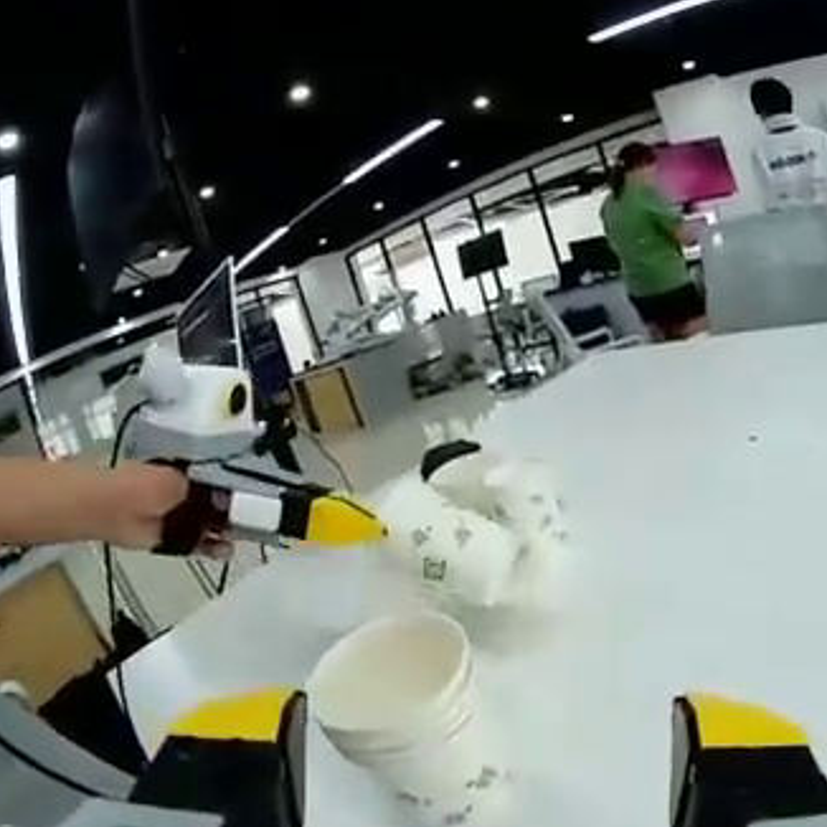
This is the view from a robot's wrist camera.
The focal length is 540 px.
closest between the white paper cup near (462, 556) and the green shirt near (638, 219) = white paper cup
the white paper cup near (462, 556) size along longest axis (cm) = 10
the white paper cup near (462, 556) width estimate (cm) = 6
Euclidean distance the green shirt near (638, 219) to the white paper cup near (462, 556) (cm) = 237
